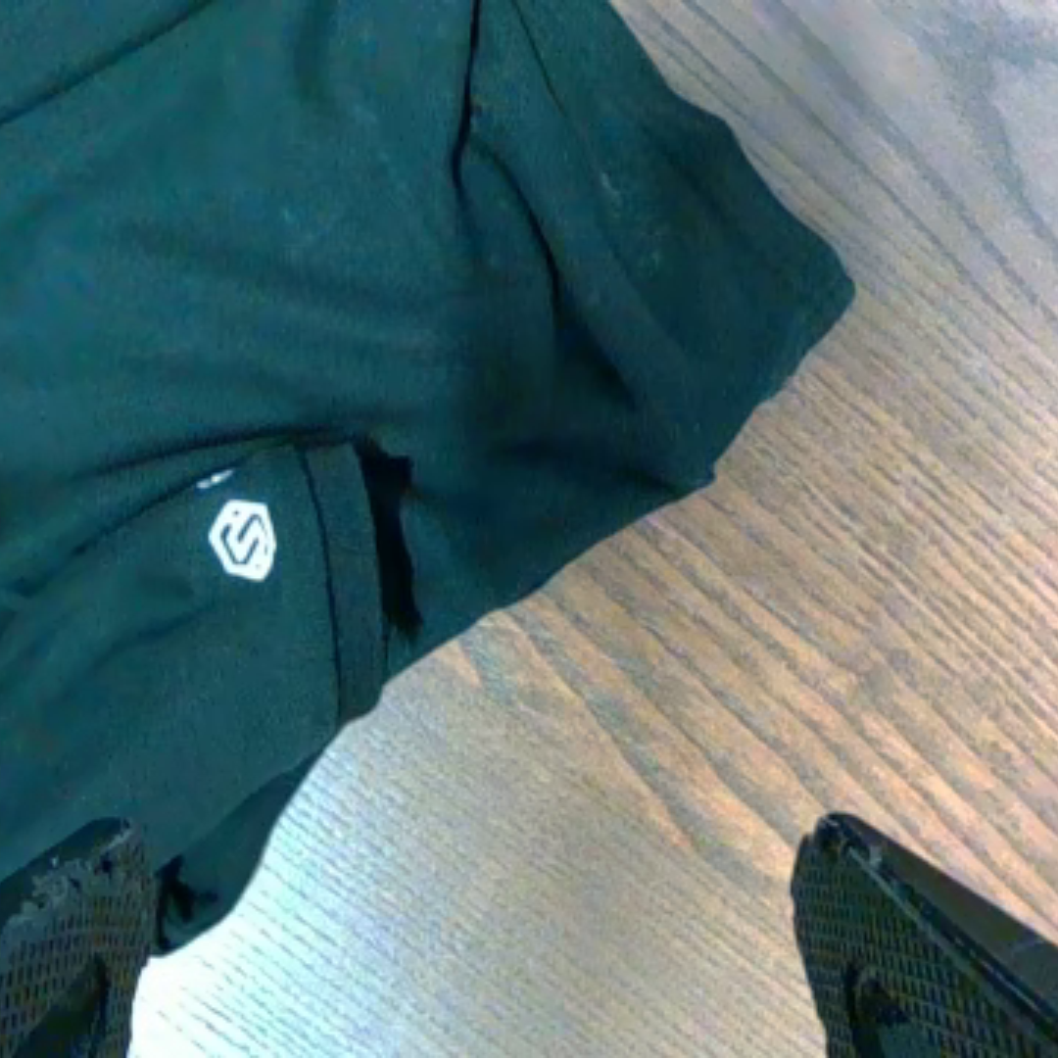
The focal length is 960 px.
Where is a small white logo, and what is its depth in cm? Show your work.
Pixel: (239, 542)
Endpoints: (243, 501), (243, 577)
Size in the image = 577 - 501 = 76 px
Physical size: about 1.8 cm
Depth = focal length * physical size / size in the image = 960 * 1.8 / 76 = 22.7 cm
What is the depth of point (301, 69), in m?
0.266
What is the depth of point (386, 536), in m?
0.256
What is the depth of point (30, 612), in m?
0.223
